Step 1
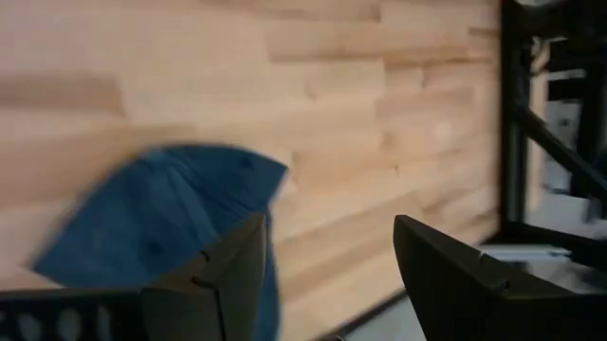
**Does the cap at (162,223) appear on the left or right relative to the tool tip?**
Left, no doubt.

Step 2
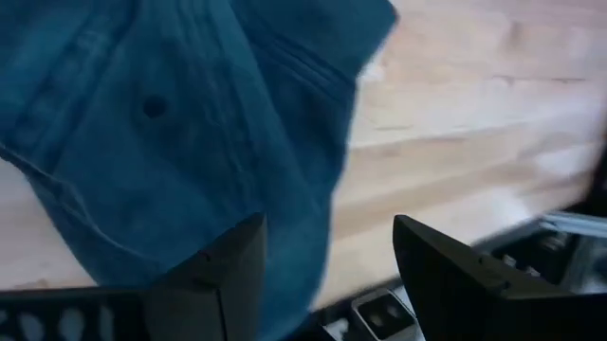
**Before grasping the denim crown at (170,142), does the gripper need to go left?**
yes

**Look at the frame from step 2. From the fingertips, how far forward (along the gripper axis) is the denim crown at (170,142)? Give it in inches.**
Around 2.5 in forward.

